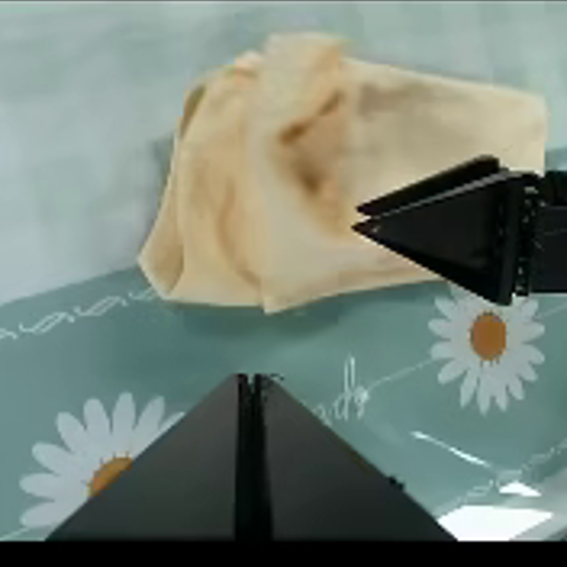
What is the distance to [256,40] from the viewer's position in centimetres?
53.6

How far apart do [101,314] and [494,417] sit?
1.040ft

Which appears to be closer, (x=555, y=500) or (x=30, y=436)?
(x=30, y=436)

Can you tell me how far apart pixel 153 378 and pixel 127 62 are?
0.201 meters

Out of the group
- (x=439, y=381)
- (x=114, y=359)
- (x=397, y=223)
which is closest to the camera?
(x=397, y=223)

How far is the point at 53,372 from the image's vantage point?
451mm

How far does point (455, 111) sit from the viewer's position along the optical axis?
0.592 m

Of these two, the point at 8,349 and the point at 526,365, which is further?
the point at 526,365

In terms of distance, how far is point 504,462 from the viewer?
60.5 centimetres

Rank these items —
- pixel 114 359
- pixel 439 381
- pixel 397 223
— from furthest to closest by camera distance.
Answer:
pixel 439 381
pixel 114 359
pixel 397 223

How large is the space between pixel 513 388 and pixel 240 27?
34.5 centimetres

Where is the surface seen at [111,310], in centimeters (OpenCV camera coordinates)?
(-10.5, 1.7, 47.1)

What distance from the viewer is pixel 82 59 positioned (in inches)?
18.79

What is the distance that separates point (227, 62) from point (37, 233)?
0.577ft

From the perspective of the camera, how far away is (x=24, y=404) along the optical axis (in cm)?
44.2

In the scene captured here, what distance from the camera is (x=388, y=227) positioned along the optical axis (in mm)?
378

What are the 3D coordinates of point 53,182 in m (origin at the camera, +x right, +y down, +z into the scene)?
(-0.139, -0.061, 0.462)

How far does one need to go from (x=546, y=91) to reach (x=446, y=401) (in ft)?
0.914

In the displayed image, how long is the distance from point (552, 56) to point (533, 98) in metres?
0.062

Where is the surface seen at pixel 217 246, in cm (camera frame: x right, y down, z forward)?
(-4.2, -2.4, 49.6)

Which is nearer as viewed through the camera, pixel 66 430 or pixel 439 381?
pixel 66 430

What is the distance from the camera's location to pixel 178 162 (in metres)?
0.496

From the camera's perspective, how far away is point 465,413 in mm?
591
